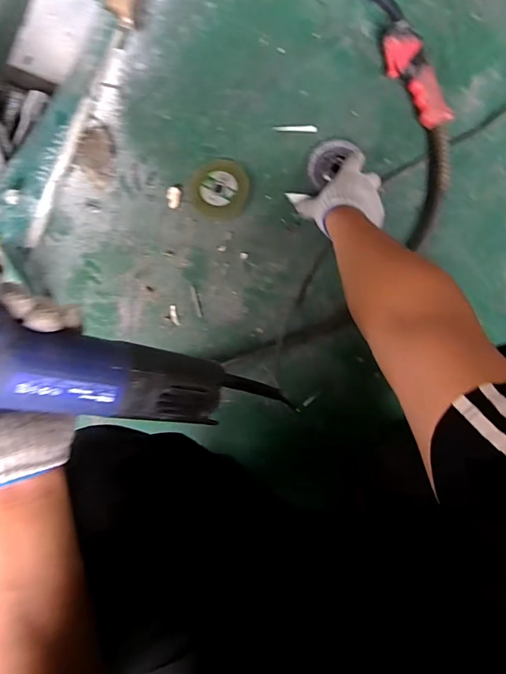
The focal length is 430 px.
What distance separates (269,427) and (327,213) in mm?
363

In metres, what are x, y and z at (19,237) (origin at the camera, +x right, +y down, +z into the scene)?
(-0.402, -0.171, 0.746)

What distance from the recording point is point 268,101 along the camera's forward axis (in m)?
0.731

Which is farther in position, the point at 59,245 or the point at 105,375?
the point at 59,245

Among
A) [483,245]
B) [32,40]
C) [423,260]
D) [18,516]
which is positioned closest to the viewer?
[18,516]

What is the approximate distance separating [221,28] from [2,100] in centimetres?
37.8

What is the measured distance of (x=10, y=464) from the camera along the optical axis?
0.919 feet

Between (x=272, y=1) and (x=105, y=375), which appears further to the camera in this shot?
(x=272, y=1)

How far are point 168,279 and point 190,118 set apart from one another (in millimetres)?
276

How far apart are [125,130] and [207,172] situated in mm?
167

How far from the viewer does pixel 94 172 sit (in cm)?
76.2

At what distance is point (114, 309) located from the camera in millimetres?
770

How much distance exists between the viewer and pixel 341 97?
71.9 cm

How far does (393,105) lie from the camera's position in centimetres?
70.1

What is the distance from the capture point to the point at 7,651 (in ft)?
0.948

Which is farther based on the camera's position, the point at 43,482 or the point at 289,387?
the point at 289,387

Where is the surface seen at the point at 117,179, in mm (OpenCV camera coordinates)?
(-238, -278, 761)

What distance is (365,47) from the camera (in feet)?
2.294

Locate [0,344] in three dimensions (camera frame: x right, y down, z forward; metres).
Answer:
(-0.151, 0.004, 0.259)

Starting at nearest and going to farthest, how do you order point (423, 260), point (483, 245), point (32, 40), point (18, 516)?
point (18, 516) < point (423, 260) < point (483, 245) < point (32, 40)

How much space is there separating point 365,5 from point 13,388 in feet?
2.553

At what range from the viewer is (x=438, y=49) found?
27.58 inches

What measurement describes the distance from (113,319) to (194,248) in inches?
7.54
